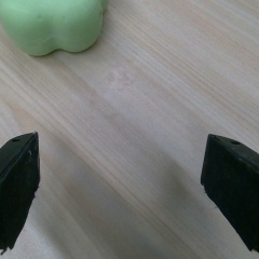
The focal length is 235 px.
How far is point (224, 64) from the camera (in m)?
0.134
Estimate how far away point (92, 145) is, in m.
0.125
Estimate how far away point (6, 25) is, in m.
0.114
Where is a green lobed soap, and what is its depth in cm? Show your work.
Position in the image: (52, 25)
Endpoints: (3, 28), (101, 28)
Apparent size = 101 - 3 = 98 px
Actual size ≈ 5.0 cm
Distance from the camera = focal length × actual size / apparent size = 235 × 5.0 / 98 = 12.0 cm
